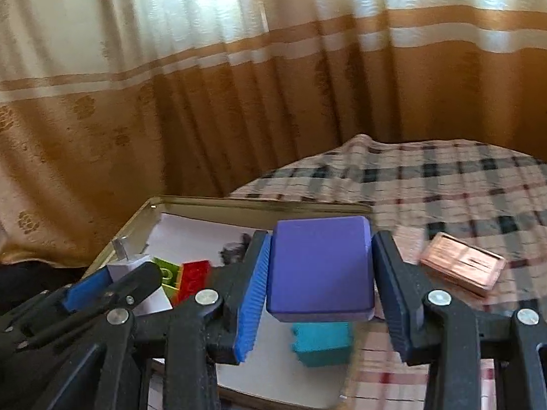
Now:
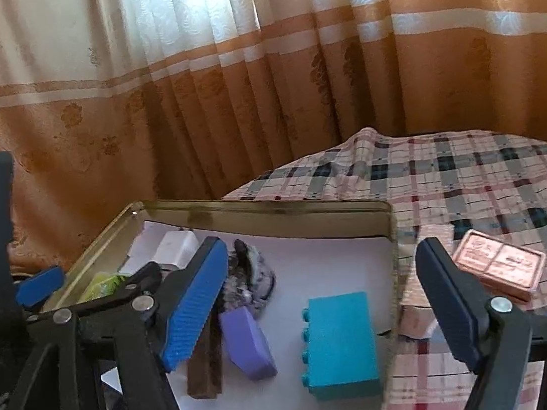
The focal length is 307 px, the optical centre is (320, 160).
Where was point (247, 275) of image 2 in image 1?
hidden
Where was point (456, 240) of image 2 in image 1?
[428, 241]
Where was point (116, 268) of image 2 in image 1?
[137, 255]
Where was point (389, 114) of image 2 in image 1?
[386, 118]
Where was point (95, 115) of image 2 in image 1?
[107, 107]
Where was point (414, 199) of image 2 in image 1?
[398, 202]
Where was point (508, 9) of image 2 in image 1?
[498, 28]
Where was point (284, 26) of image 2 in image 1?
[291, 33]
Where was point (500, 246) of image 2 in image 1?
[465, 248]
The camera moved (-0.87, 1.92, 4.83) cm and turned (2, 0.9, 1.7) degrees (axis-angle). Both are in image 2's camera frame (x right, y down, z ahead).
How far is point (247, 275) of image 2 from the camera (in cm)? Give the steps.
Match in image 1: hidden, so can't triangulate
Estimated depth ≈ 21.0 cm
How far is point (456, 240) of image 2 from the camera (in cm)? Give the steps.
Match in image 1: (428, 241)
Lens distortion: too large to triangulate
Estimated depth ≈ 24.5 cm
